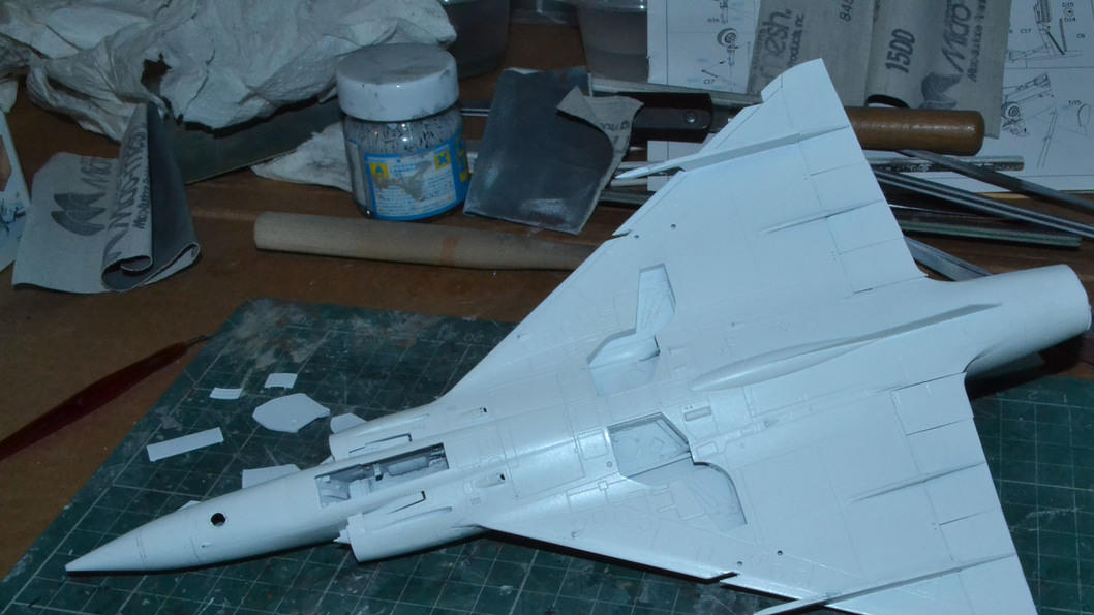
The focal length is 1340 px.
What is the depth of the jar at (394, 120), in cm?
52.9
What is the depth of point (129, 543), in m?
0.34
